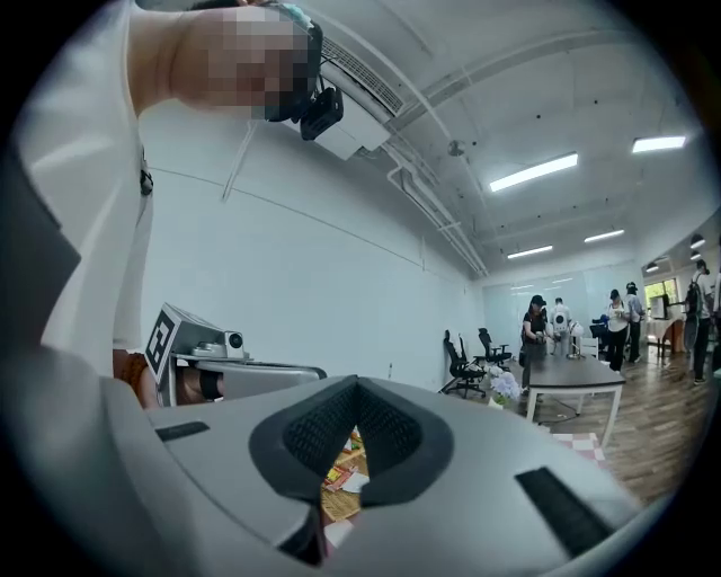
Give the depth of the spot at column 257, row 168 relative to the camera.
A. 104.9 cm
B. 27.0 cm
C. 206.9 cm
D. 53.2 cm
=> A
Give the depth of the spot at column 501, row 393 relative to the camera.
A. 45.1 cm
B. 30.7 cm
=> A
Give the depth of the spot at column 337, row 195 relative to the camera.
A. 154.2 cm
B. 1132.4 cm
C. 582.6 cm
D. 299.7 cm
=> A
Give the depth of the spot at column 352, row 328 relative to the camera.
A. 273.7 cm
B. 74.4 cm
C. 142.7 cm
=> C
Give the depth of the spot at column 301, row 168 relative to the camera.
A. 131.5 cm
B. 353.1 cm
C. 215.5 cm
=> A
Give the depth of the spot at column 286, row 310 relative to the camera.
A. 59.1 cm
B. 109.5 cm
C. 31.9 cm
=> B
